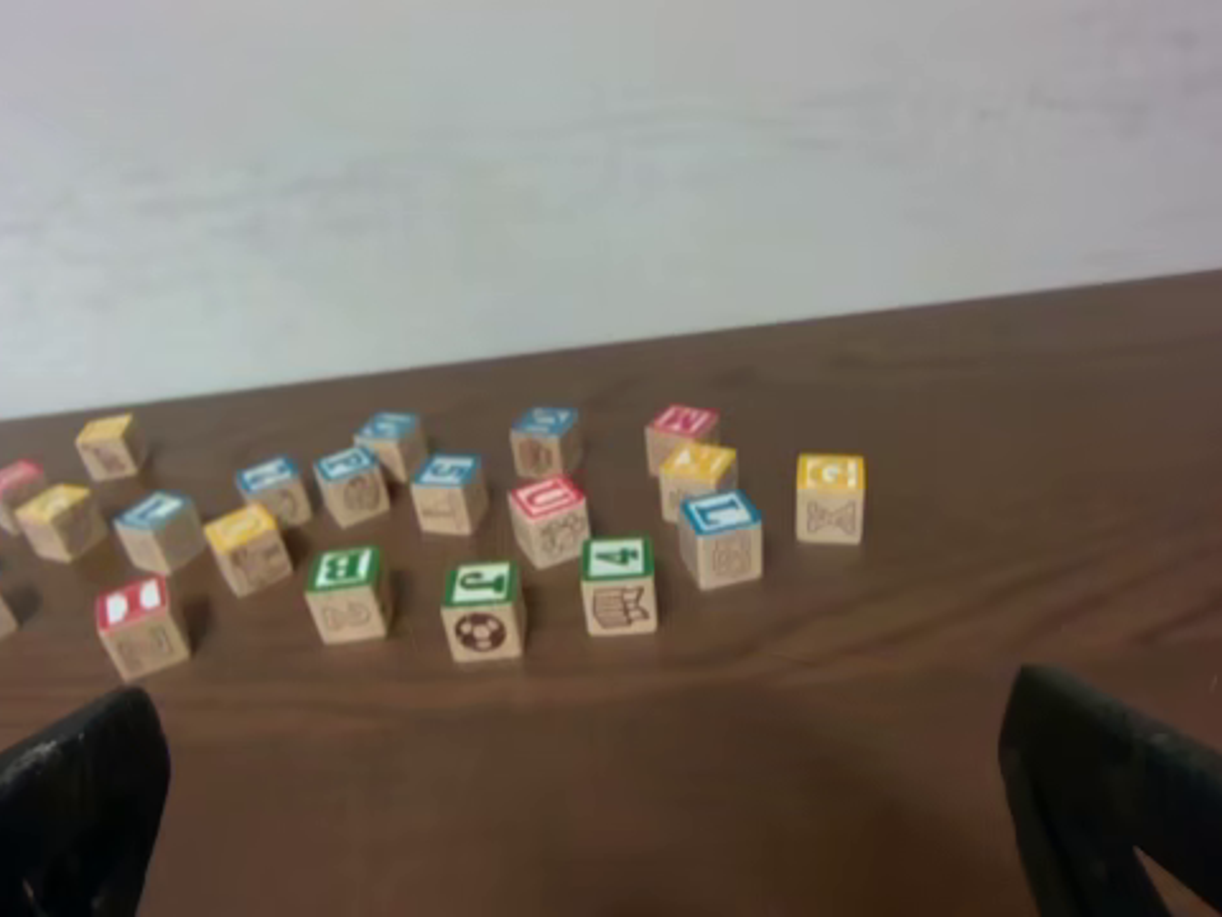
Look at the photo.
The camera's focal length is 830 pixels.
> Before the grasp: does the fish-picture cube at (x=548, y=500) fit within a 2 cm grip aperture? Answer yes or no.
No
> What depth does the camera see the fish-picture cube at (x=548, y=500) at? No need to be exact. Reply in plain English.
In camera coordinates, the fish-picture cube at (x=548, y=500) has a depth of 40 cm.
